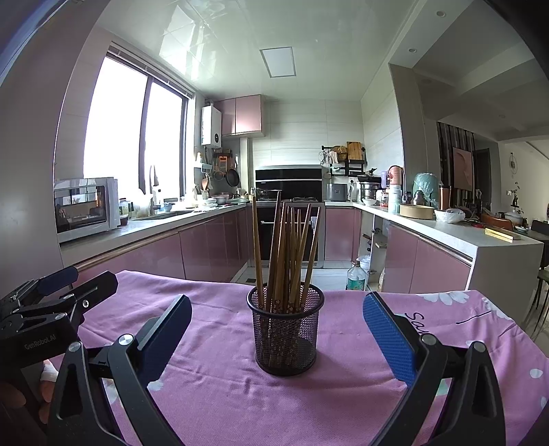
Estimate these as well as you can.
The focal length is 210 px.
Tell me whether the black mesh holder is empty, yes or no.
No, it holds several sticks.

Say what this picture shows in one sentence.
A robot gripper is positioned in front of a black mesh holder full of thin sticks on a purple tablecloth, with a kitchen in the background.

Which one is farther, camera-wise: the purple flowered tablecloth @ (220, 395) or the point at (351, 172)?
The point at (351, 172)

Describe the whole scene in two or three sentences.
A table with a purple flowered cloth stands in the foreground, with a black mesh holder of brown sticks on it and the dark fingers of a gripper on either side. Behind it is a kitchen with glossy mauve cabinets, pale countertops, a microwave on the left and a bright window. The counter on the right holds various containers and kitchen items.

